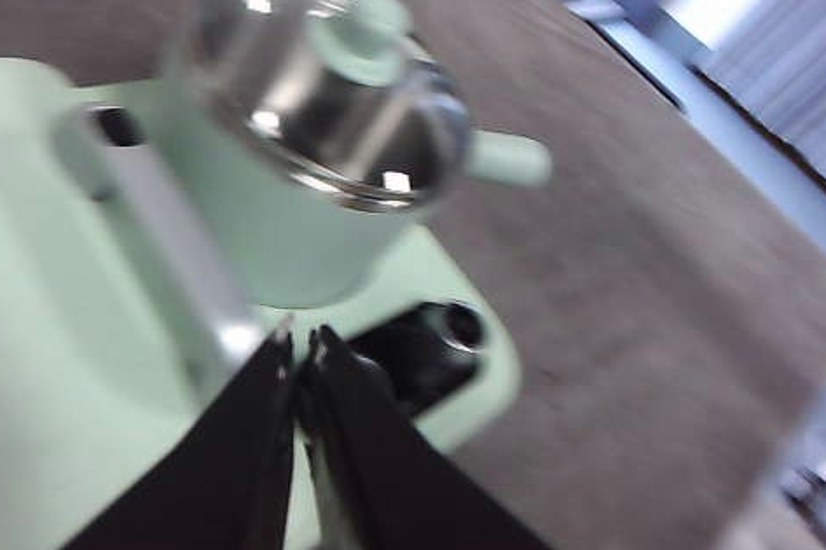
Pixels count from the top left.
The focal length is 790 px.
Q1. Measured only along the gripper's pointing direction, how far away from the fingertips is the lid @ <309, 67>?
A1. around 25.1 cm

